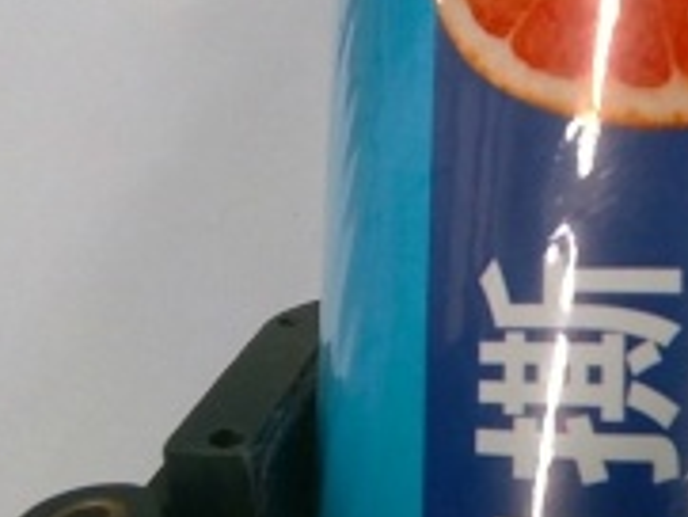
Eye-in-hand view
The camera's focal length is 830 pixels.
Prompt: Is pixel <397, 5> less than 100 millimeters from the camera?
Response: yes

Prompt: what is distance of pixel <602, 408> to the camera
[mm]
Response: 60 millimeters

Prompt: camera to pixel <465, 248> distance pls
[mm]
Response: 65 millimeters

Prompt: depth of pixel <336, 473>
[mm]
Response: 73 millimeters

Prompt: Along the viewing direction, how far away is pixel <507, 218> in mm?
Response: 63 millimeters

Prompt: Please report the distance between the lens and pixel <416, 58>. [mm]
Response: 68 millimeters

